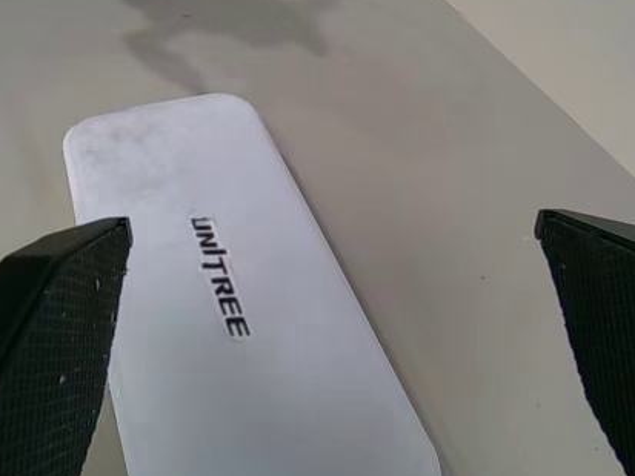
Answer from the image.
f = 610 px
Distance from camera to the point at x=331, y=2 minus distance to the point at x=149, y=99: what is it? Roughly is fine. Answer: Estimated 9cm.
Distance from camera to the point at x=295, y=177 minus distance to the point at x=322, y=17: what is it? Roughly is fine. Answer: Estimated -11cm.
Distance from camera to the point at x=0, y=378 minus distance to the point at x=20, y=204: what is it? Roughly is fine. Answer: Estimated -19cm.
